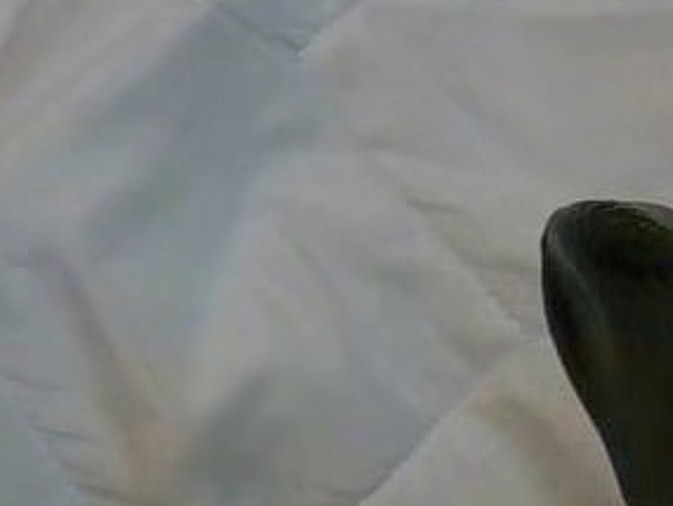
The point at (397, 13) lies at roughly 253 mm from the camera.
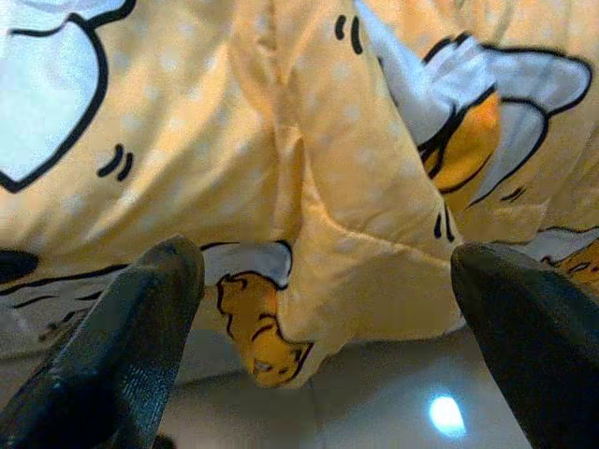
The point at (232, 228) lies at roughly 317 mm from the camera.
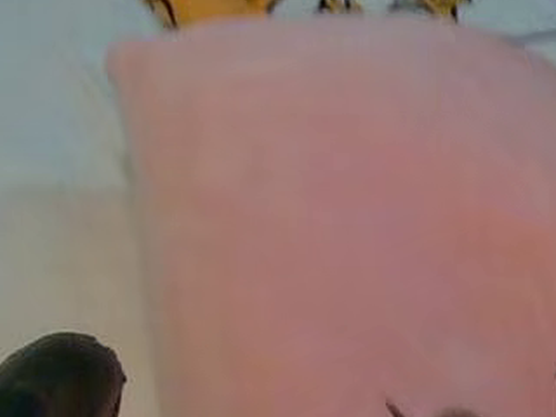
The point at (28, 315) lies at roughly 352 mm from the camera.
